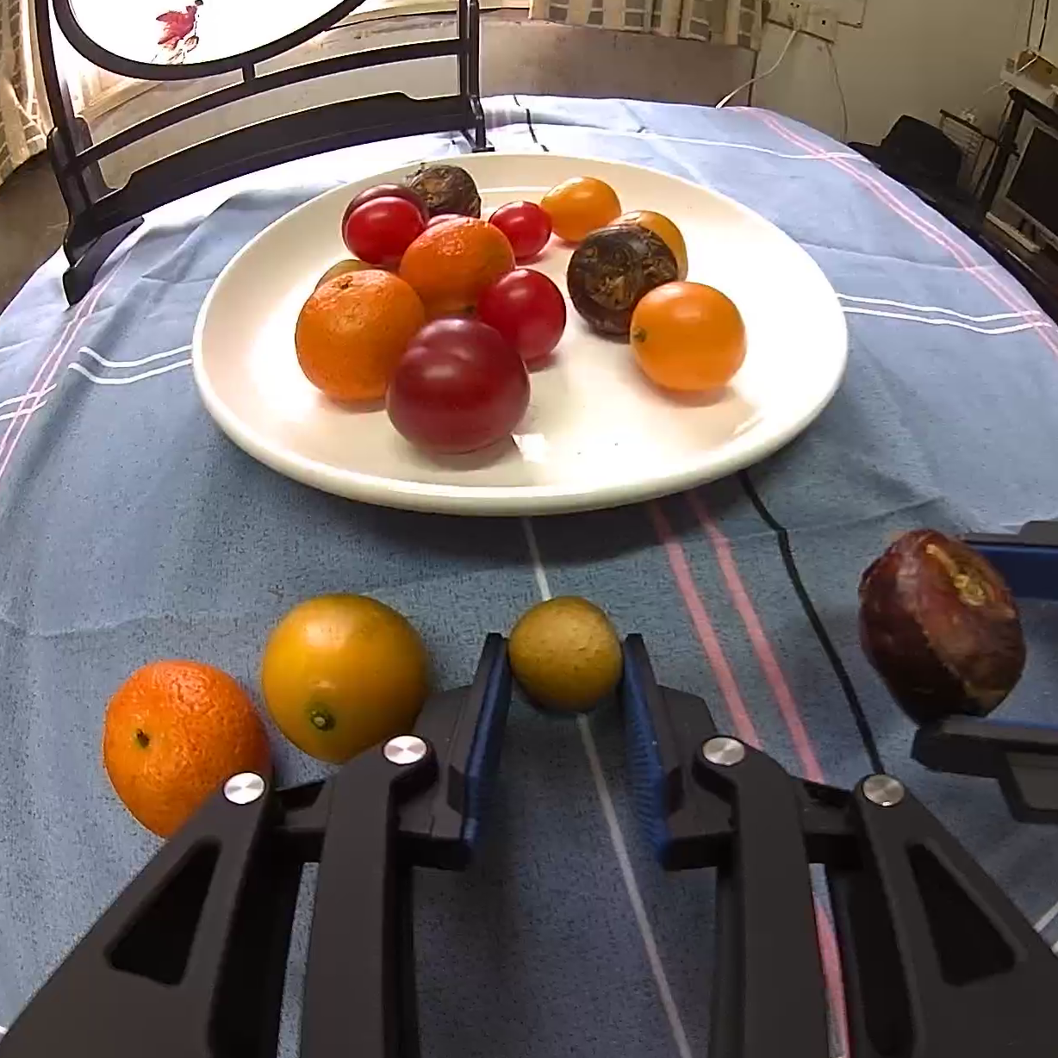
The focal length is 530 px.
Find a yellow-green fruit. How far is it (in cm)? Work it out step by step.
Position in the image: (562, 648)
Edges: (535, 607), (597, 701)
Apparent size = sqrt((597 - 535)**2 + (701 - 607)**2) = 113 px
Actual size ~ 2.5 cm
Depth = focal length * actual size / apparent size = 530 * 2.5 / 113 = 11.7 cm
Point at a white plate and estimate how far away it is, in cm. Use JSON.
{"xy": [600, 438], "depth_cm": 16.3}
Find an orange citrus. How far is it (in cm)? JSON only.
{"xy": [356, 326], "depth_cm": 14.3}
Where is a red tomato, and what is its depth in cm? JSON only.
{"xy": [524, 301], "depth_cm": 16.1}
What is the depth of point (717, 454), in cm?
12.4
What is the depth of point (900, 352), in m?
0.222
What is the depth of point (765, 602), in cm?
14.1
